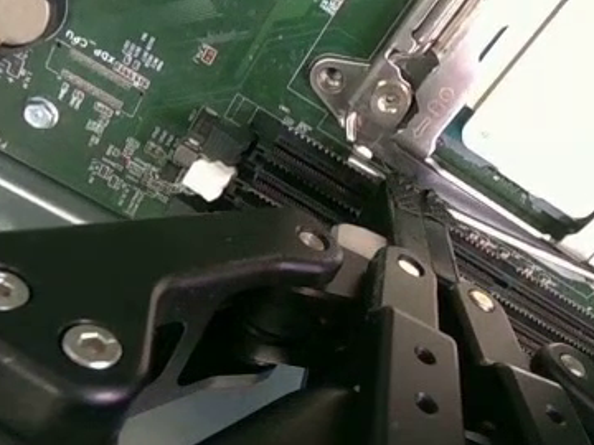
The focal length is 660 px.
The range from the camera to the surface at [494, 117] is 0.137m.
The range from the camera to the surface at [71, 289] is 0.079m.
The range from the camera to the surface at [254, 251] is 0.101m.
The range from the camera to the surface at [479, 365] is 0.102m.
